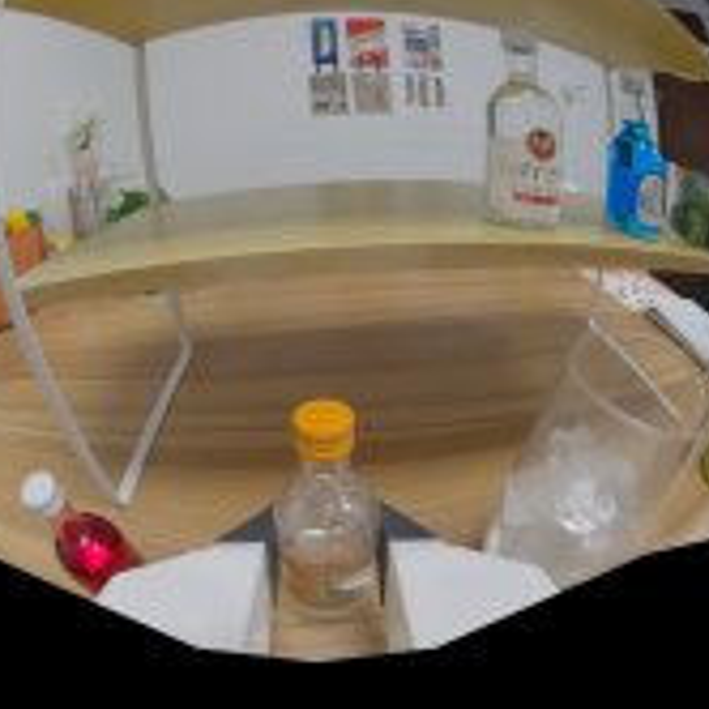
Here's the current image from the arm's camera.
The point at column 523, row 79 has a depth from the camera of 12 cm.
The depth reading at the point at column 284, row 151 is 165 cm.
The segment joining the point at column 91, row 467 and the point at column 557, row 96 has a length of 255 cm.
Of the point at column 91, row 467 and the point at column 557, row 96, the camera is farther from the point at column 557, row 96.
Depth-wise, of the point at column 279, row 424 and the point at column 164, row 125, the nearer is the point at column 279, row 424.
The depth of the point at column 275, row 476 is 23 cm.
